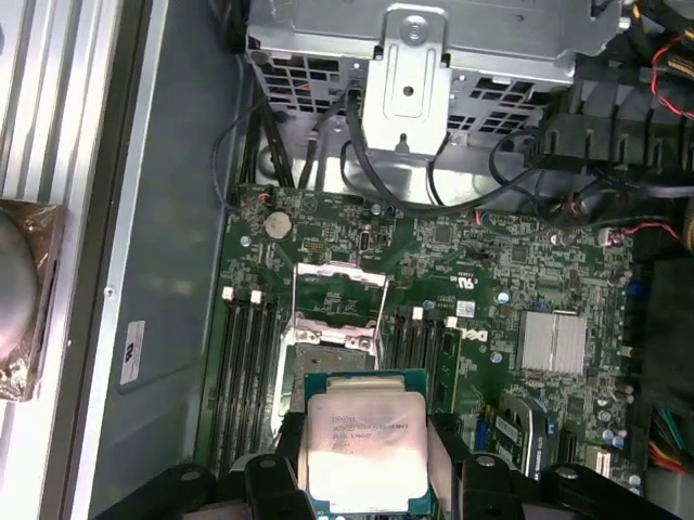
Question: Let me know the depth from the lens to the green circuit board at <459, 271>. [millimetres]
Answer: Looks like 319 mm.

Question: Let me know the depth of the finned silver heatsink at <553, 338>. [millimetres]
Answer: Looks like 305 mm.

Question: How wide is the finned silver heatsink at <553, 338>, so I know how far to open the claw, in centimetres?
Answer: About 4.5 cm across.

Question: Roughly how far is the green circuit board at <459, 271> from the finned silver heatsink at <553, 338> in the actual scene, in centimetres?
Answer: About 8.1 cm apart.

